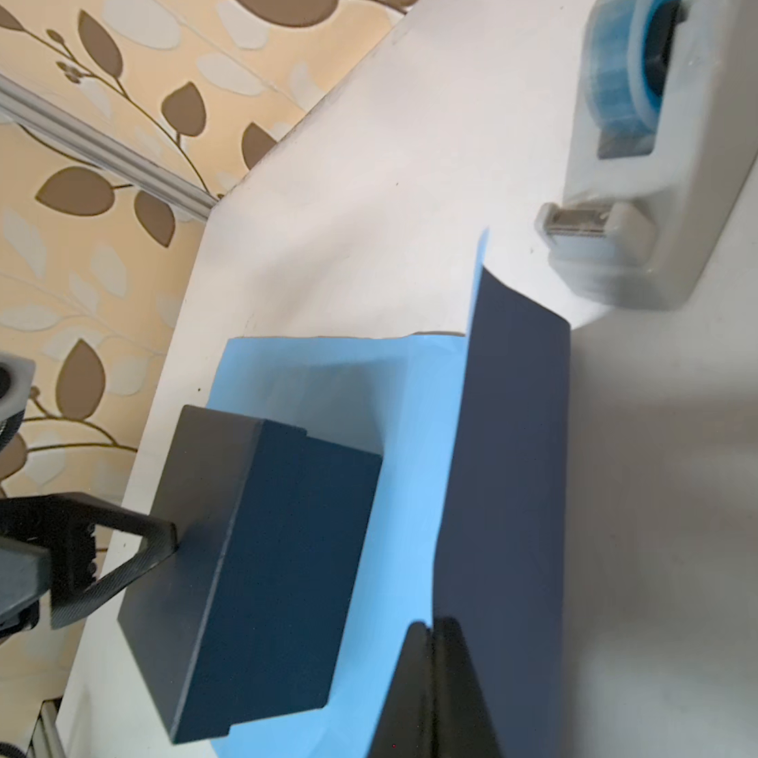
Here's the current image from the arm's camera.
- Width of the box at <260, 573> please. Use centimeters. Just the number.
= 10.6
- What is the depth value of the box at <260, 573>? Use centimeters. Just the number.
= 21.3
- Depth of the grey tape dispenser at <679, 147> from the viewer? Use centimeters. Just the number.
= 14.6
